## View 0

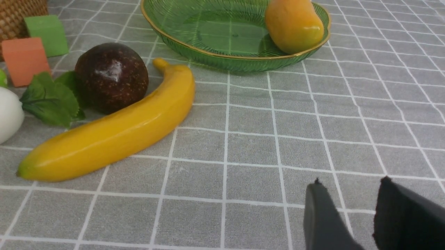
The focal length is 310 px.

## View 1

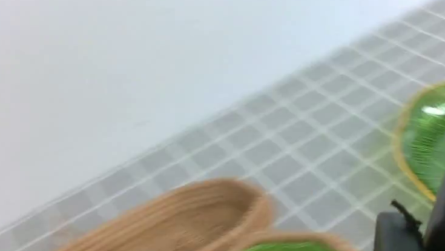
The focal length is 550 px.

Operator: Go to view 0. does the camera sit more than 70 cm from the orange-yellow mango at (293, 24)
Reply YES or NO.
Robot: NO
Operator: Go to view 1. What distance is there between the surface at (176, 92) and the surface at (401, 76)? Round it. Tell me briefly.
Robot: 29 cm or so.
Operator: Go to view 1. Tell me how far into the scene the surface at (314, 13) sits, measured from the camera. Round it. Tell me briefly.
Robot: 71 cm.
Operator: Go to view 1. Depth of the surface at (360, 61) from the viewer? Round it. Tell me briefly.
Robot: About 74 cm from the camera.
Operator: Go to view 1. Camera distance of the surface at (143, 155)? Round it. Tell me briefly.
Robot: Close to 67 cm.
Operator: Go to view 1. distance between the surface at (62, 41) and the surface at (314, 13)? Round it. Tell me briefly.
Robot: approx 33 cm
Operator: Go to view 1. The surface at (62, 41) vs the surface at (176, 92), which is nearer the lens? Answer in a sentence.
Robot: Pretty sure it's the surface at (62, 41).
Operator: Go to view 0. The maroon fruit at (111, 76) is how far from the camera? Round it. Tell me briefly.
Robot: Somewhere near 28 cm.
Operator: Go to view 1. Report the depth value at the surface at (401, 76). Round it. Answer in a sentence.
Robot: I'd say 69 cm.
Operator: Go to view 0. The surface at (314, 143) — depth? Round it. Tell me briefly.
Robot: Around 31 cm.
